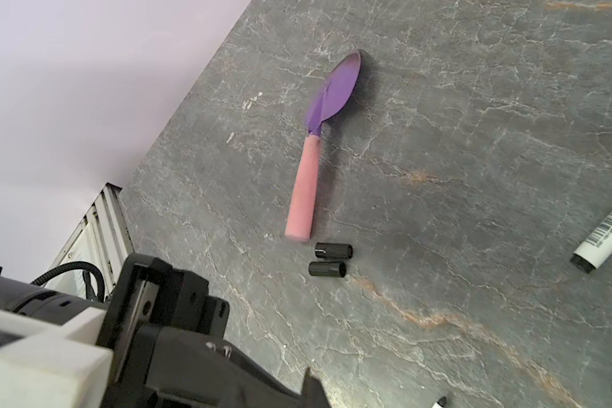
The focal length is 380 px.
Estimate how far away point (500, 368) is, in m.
0.255
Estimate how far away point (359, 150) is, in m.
0.381
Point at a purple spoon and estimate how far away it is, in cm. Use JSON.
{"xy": [338, 88], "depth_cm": 40.1}
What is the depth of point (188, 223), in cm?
52.1
